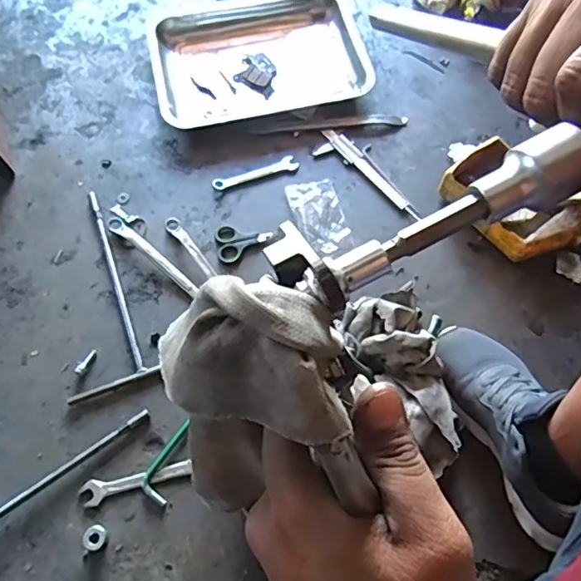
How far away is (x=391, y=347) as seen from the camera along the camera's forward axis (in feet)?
2.157

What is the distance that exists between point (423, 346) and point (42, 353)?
495 mm

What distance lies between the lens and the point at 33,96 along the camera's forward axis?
93.0cm

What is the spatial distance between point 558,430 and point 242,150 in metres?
0.598

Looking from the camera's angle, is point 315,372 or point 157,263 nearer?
point 315,372

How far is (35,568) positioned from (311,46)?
34.63 inches

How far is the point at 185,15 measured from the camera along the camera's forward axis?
3.199 ft

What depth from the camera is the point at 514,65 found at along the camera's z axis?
0.734 feet

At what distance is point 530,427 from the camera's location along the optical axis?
0.592 metres

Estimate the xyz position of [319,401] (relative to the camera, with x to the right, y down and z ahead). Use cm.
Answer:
(0.9, 3.4, 16.8)

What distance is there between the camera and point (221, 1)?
1.020 m

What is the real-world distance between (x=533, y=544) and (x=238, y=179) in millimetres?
622

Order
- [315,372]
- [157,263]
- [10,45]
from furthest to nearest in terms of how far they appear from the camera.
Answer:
1. [10,45]
2. [157,263]
3. [315,372]

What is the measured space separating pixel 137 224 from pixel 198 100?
249 mm

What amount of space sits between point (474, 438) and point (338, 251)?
0.312 metres

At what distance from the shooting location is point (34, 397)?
28.05 inches

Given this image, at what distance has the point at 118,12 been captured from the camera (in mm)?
1008

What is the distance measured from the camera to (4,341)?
74.4 centimetres

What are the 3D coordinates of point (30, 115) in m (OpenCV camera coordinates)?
(-0.432, -0.290, 0.913)

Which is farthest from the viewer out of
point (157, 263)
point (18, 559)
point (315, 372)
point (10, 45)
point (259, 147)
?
point (10, 45)

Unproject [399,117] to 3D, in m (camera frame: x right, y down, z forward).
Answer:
(0.178, -0.283, 0.897)

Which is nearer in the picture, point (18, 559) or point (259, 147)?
point (18, 559)
